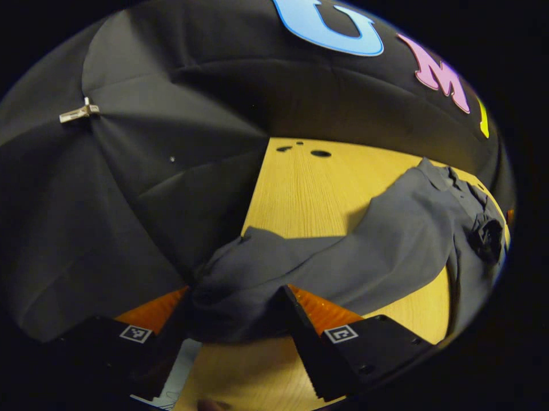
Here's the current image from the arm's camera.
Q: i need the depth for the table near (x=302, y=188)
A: 306 mm
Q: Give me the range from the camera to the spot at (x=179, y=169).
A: 427 mm
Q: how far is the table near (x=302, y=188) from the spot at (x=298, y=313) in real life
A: 237 mm
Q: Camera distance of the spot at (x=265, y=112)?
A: 446 mm
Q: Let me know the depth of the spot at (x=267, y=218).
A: 247 mm
